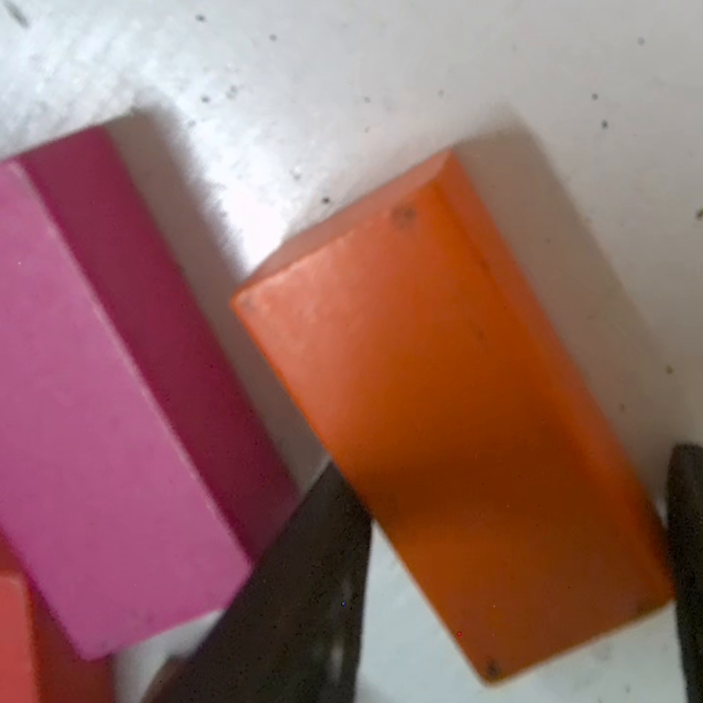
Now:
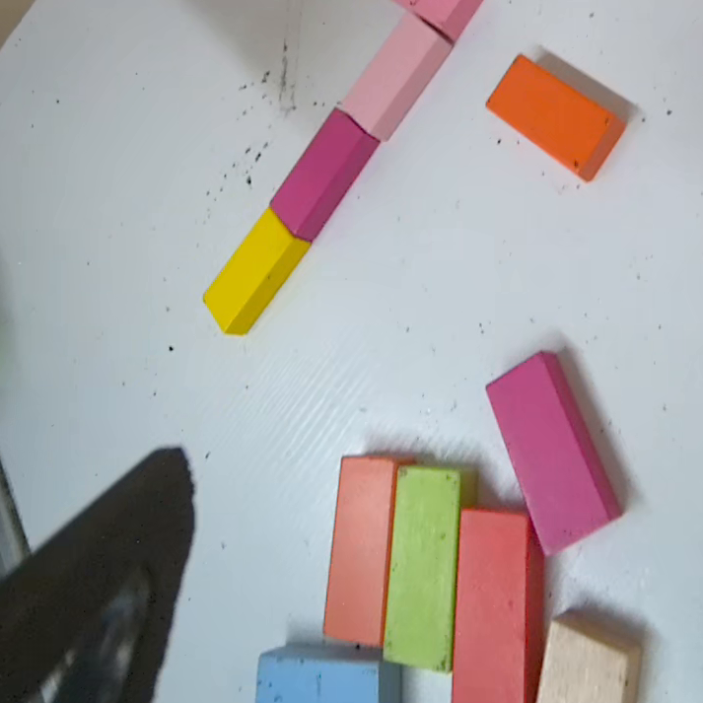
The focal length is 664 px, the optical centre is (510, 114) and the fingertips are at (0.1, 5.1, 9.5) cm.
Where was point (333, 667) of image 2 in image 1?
out of view
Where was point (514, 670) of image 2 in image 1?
out of view
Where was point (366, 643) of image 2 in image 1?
out of view
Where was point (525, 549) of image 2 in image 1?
[27, 644]
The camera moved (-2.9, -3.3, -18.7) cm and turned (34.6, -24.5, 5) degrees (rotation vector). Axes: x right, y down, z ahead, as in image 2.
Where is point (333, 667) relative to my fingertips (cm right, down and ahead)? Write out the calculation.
In image 1: out of view, so can't triangulate
Depth by eye: about 25.3 cm
Right of the camera: about -6.8 cm
Down from the camera: about 19.8 cm
From the fingertips = (right, down, depth) - fingertips = (-6.8, 19.8, 25.3) - (0.1, 5.1, 9.5) = (-6.9, 14.7, 15.8) cm
Would the fingertips close on that exact spot? no
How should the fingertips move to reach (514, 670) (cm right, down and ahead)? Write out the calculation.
In image 1: out of view, so can't triangulate
Depth by eye: about 22.7 cm
Right of the camera: about 0.1 cm
Down from the camera: about 17.8 cm
From the fingertips = (right, down, depth) - fingertips = (0.1, 17.8, 22.7) - (0.1, 5.1, 9.5) = (0.0, 12.7, 13.2) cm
Would the fingertips close on that exact spot? no
